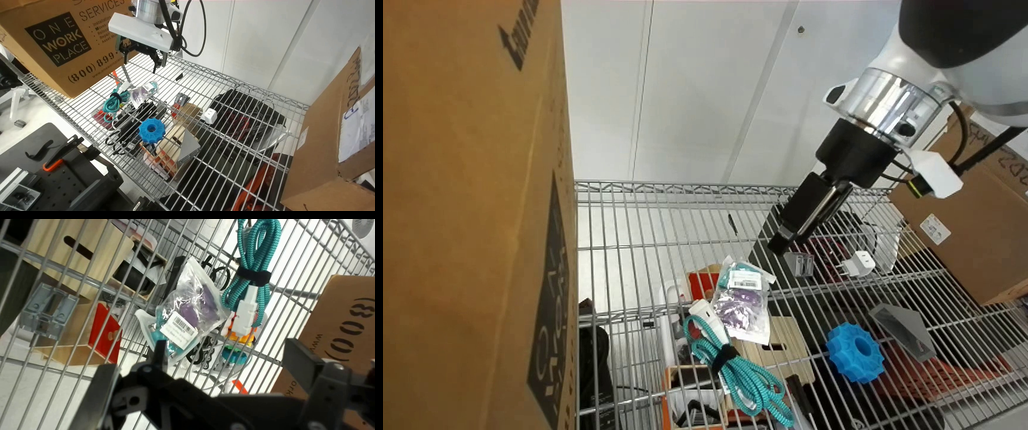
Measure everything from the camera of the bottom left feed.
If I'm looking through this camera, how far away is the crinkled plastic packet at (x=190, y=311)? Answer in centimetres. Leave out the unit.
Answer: 29.0
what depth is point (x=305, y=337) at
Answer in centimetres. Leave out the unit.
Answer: 38.2
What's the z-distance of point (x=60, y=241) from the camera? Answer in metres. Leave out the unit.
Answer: 0.398
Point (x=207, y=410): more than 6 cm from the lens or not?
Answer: Yes
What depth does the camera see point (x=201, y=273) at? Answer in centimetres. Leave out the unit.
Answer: 30.2
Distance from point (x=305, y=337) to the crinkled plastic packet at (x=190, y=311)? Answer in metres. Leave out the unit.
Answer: 0.229
